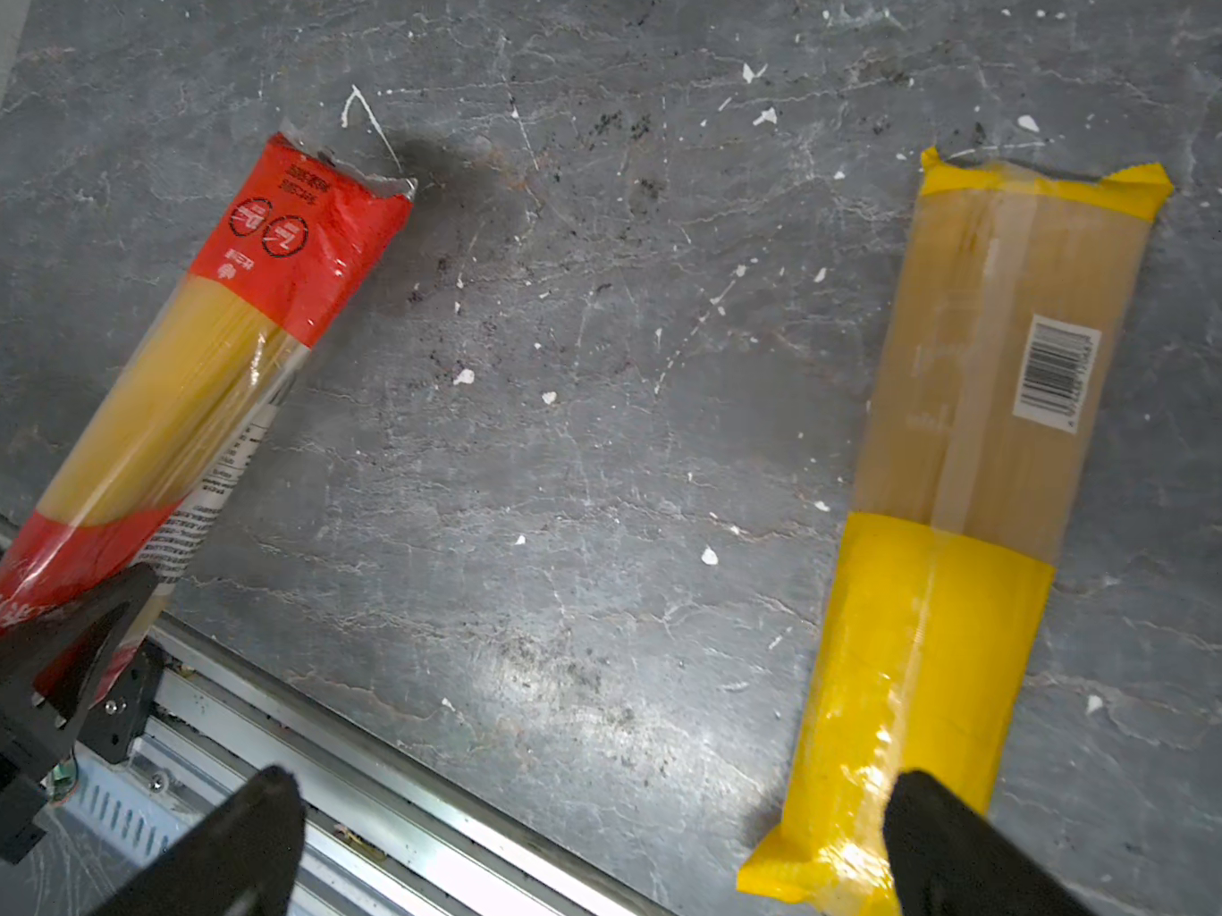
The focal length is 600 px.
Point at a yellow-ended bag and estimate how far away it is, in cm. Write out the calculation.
Position in the image: (1023, 245)
Endpoints: (827, 915), (1045, 177)
Size in pixels = √((1045 - 827)² + (915 - 177)²) = 770 px
Real size ≈ 28.0 cm
Depth = focal length · real size / size in pixels = 600 · 28.0 / 770 = 21.8 cm
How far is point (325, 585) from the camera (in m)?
0.349
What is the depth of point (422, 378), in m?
0.341
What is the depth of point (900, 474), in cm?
23.6
